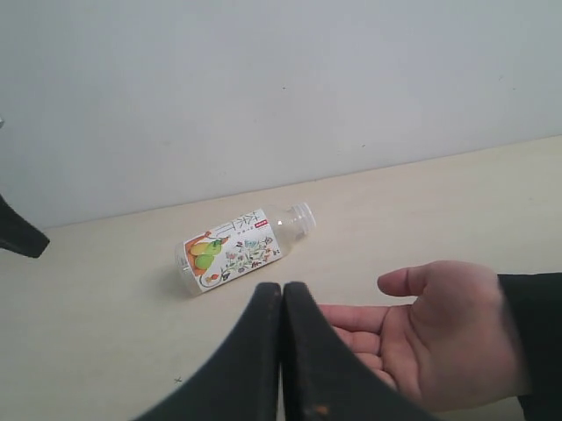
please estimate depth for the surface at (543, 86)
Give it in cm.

50.9 centimetres

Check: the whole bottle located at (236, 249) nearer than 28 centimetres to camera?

no

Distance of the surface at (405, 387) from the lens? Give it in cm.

22.0 centimetres

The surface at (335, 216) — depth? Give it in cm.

53.3 centimetres

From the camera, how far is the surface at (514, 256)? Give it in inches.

15.5 inches

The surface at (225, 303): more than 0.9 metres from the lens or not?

no

